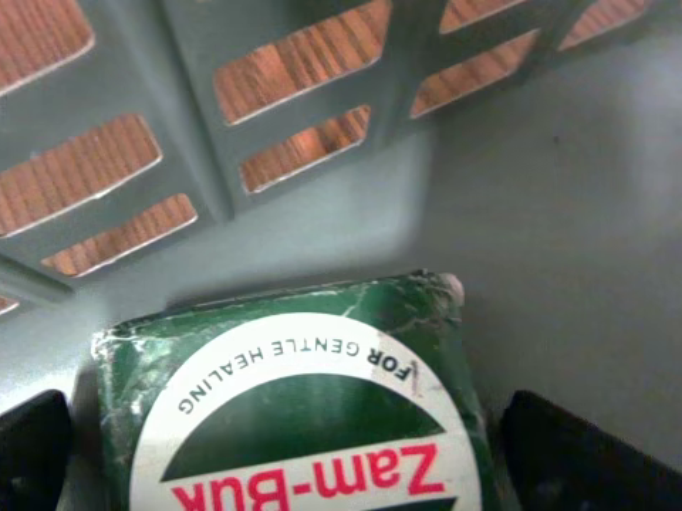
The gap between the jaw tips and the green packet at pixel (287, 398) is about two centimetres.
